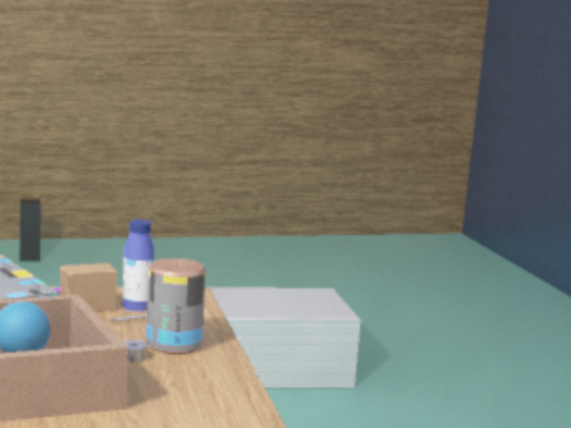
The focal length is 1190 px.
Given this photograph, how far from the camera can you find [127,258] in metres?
1.666

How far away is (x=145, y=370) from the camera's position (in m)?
1.460

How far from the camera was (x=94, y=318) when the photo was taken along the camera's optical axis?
4.612ft

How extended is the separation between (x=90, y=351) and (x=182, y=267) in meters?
0.252

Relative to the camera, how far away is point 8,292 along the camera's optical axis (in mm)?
1545

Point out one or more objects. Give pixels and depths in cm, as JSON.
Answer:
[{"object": "ball", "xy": [22, 327], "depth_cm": 132.5}, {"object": "can", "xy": [175, 305], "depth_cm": 150.1}, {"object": "bottle", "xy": [136, 265], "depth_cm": 166.3}]

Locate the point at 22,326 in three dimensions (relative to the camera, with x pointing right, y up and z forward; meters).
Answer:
(-0.297, -0.128, 1.326)

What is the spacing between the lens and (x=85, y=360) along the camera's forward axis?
1.300 metres

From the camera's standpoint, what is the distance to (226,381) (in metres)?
1.446

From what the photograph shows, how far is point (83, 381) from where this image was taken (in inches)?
51.36

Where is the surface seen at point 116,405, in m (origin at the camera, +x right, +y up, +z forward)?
(-0.190, -0.217, 1.330)

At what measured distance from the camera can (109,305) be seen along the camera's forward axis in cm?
166.7
